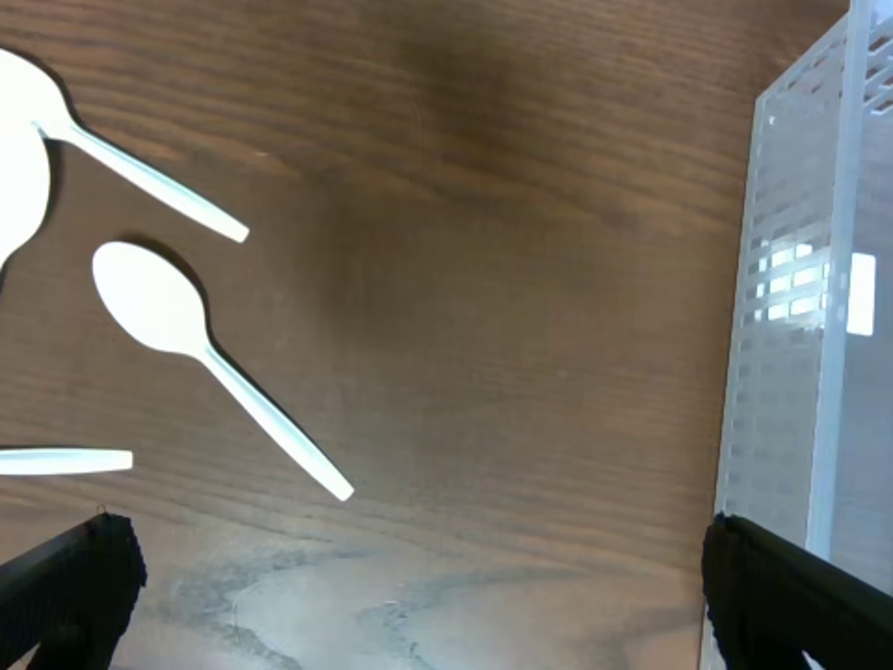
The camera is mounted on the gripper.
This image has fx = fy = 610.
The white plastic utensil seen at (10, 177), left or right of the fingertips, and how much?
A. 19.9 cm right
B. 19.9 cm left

B

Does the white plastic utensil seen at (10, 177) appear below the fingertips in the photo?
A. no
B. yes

A

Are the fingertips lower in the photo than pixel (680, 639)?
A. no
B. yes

A

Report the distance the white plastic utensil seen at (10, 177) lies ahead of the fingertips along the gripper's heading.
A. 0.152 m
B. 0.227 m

B

